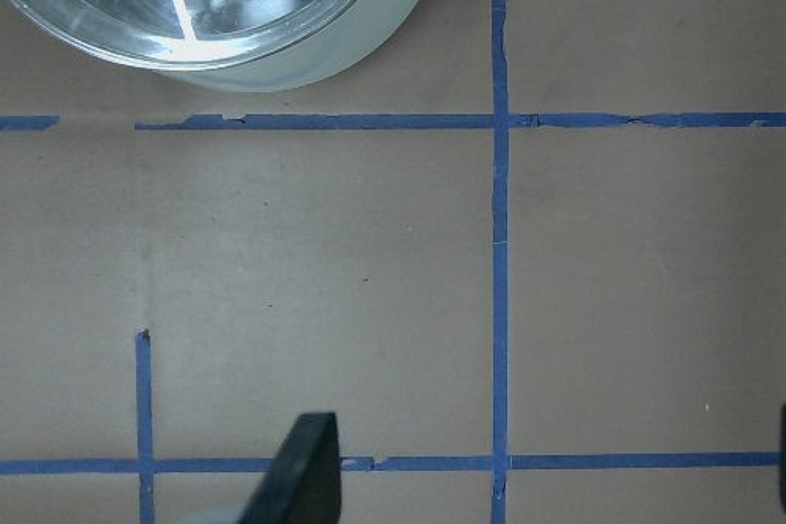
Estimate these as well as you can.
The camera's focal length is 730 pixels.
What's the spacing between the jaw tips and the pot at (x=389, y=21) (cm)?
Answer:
32.3 centimetres
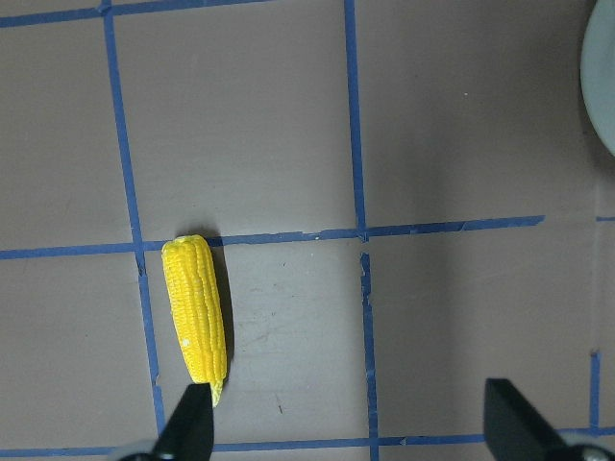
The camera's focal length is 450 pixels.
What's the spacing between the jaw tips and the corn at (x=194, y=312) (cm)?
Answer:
31.8 centimetres
